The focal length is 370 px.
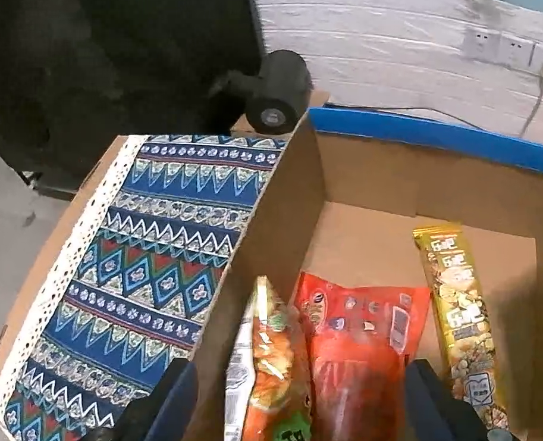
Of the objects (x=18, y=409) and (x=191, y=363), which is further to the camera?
(x=18, y=409)

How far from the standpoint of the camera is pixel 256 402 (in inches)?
7.12

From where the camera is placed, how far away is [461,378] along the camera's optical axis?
0.665 ft

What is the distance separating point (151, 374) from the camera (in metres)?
0.290

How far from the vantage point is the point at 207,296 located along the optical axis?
0.333 metres

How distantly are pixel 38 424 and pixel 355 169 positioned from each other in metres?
0.380

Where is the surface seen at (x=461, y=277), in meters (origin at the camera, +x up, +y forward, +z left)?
(-0.041, 0.249, -0.145)

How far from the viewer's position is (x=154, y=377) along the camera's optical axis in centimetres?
28.8

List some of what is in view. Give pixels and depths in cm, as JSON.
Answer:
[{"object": "orange-and-green snack bag", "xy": [271, 403], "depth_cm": 17.9}, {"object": "red bag", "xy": [354, 367], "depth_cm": 22.4}, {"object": "long yellow bar pack", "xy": [464, 319], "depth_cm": 22.7}, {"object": "open cardboard box", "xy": [360, 165], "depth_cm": 31.1}]

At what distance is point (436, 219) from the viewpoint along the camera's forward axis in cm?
32.2

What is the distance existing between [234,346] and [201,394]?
0.036 metres

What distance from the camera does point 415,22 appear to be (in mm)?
713

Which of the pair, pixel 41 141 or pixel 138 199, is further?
pixel 41 141

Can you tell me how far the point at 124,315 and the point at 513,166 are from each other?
372 millimetres

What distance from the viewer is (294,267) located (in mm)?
300

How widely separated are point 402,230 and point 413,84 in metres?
0.678

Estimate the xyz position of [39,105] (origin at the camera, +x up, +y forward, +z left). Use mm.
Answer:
(223, 548, 423)

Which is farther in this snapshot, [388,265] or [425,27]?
[425,27]
